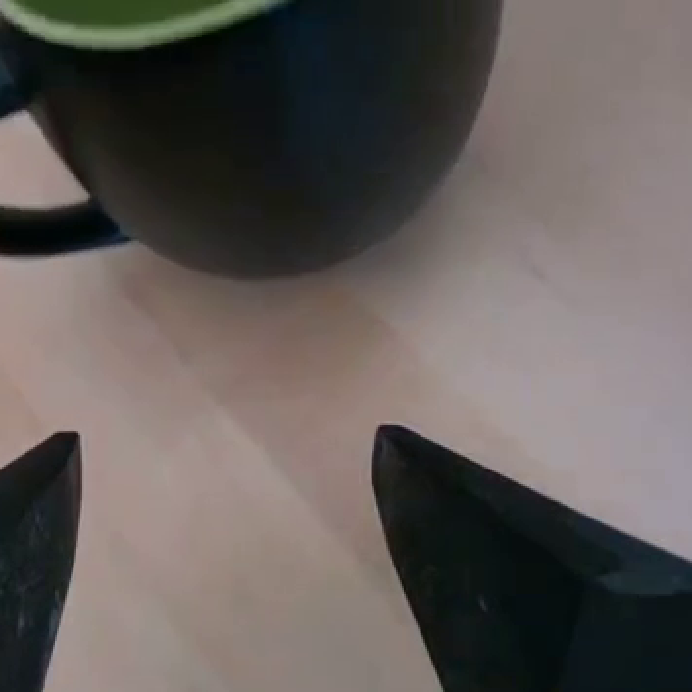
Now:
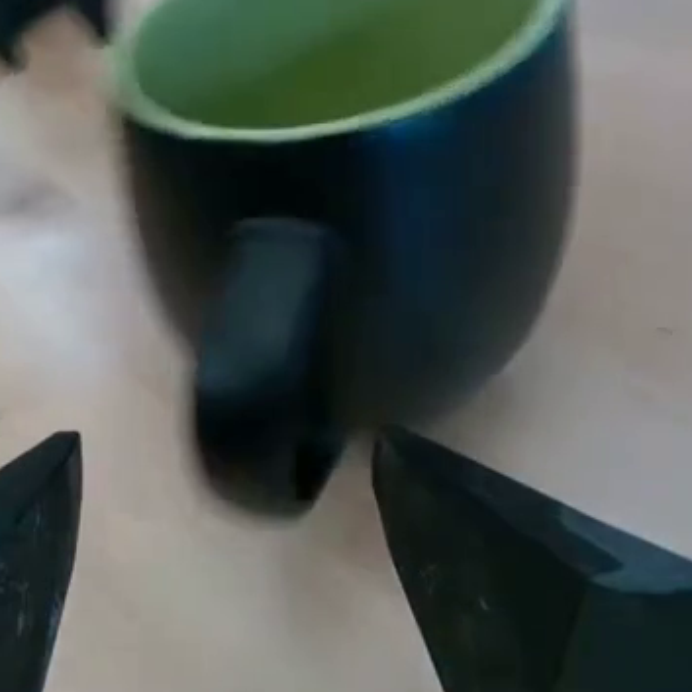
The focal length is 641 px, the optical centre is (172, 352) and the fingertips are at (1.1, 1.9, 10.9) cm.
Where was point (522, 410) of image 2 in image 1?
[423, 261]
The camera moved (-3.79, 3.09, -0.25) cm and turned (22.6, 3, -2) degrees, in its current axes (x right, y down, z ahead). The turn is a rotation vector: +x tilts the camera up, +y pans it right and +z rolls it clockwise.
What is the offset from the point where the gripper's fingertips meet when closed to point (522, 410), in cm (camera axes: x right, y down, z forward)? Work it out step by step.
In image 1: (423, 261)
Lens distortion: small
With the camera's turn undone = (423, 261) rotated by (-22.6, -3, 2) degrees = (389, 526)
Parallax in x = 389 - 522 = -133 px
Pixels from centre = 389 - 172 = 217 px
Depth = (focal length * move right - pixels from centre * move ahead) / parallax = (641 * (-3.79) - 217 * (-0.25)) / (-133) = (-2429.39 - (-54.25)) / (-133) = -2375.14 / (-133) = 17.9 cm
Right of the camera = (x - centre x) * depth / focal length = (522 - 172) * 17.9 / 641 = 9.8 cm
Down from the camera = (y - centre y) * depth / focal length = (410 - 352) * 17.9 / 641 = 1.6 cm
Offset = (right, down, depth) - fingertips = (9.8, 1.6, 17.9) - (1.1, 1.9, 10.9) = (8.7, -0.3, 7.0) cm
Is that point where the fingertips would close? no
